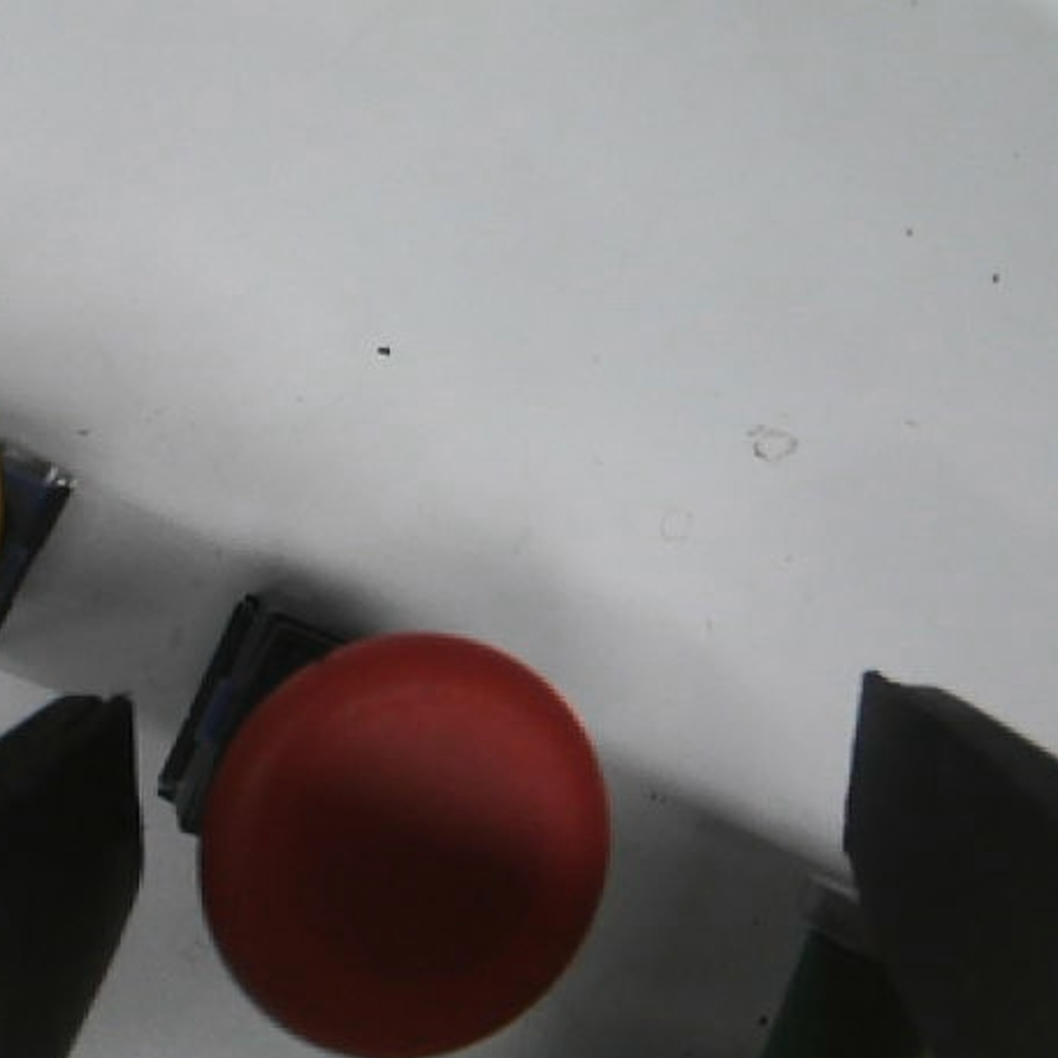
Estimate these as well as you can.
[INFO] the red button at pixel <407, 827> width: 4 cm
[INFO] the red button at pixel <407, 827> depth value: 10 cm
